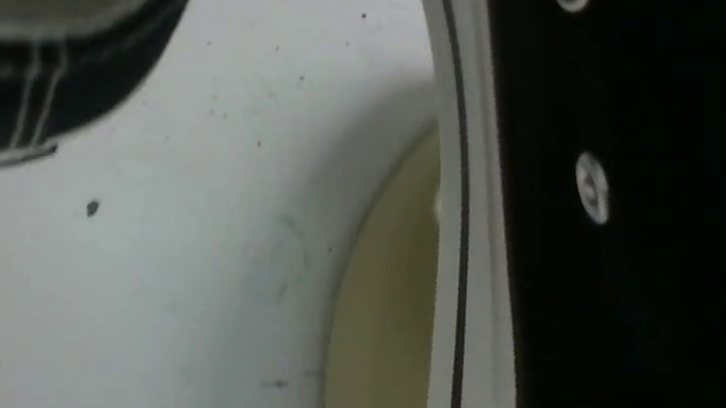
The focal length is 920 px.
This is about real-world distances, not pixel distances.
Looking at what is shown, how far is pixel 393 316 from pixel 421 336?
1.2cm

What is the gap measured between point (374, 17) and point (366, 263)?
76 mm

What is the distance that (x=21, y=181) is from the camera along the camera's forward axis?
0.243 metres

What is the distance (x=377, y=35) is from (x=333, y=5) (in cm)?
1.7

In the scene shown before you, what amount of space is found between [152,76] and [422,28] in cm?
8.7

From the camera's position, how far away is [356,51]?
284 millimetres

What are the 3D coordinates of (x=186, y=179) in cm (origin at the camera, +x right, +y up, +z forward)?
(-5.1, 0.7, 26.2)

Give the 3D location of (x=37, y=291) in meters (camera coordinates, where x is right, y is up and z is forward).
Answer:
(-0.088, -0.024, 0.244)

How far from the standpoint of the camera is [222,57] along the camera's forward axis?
267mm

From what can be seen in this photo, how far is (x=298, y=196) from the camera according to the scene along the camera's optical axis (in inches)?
10.85

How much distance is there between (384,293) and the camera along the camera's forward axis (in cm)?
26.0

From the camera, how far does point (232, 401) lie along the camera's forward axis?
0.266 m

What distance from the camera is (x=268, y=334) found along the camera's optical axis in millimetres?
271

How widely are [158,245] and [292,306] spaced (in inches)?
1.75

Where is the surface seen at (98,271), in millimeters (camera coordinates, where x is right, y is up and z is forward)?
(-73, -19, 251)

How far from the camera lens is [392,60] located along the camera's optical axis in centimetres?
28.9

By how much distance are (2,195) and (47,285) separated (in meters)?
0.027

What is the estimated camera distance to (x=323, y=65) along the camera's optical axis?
0.918ft
